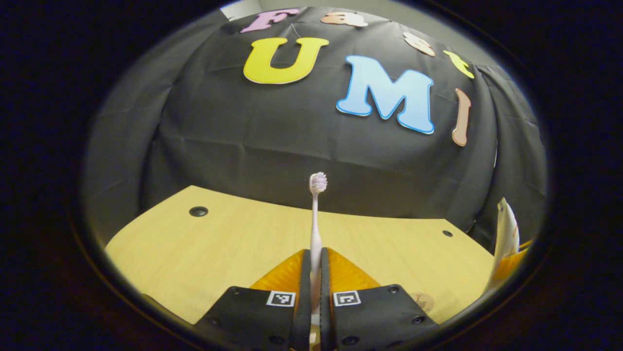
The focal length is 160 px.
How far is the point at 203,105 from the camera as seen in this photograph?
0.502 meters

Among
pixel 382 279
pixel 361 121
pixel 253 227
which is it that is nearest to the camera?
pixel 382 279

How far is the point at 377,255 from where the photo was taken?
33.2 cm

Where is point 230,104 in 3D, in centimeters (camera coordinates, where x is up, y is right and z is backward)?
(34.1, -32.9, -50.6)

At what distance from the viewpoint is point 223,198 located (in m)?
0.480

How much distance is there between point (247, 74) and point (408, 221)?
3.182 feet

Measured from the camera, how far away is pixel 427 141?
51.0 cm

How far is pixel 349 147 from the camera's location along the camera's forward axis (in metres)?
0.546

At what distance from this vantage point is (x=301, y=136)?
543 mm

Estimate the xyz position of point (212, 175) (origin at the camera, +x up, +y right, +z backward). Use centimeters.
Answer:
(1.6, -45.7, -61.3)

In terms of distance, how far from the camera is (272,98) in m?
0.498

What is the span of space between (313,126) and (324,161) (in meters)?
0.152

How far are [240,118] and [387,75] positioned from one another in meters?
0.619

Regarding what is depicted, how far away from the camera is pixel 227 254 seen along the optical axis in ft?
0.822

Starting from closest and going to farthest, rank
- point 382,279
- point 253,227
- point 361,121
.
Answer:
point 382,279, point 253,227, point 361,121

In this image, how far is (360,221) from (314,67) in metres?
0.672

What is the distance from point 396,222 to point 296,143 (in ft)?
1.724

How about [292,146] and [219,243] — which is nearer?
[219,243]

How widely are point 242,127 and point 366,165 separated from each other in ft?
1.672

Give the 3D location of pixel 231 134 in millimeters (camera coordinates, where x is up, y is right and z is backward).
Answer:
(202, -323, -548)

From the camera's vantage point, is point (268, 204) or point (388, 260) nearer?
point (388, 260)

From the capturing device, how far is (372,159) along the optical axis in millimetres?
553

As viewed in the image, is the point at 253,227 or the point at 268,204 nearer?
the point at 253,227
